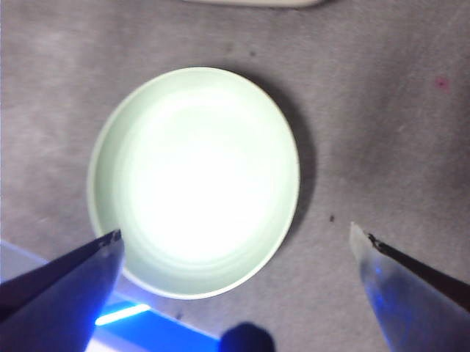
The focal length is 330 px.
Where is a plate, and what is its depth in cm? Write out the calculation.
Pixel: (110, 139)
Edge pixels: (132, 92), (257, 271)
Span in pixels = √((257 − 132)² + (271 − 92)²) = 218 px
Actual span ≈ 20.3 cm
Distance from the camera = focal length × actual span / span in pixels = 330 × 20.3 / 218 = 30.7 cm
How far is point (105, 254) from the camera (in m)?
0.10
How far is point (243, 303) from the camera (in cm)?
28.8
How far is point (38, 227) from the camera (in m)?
0.37
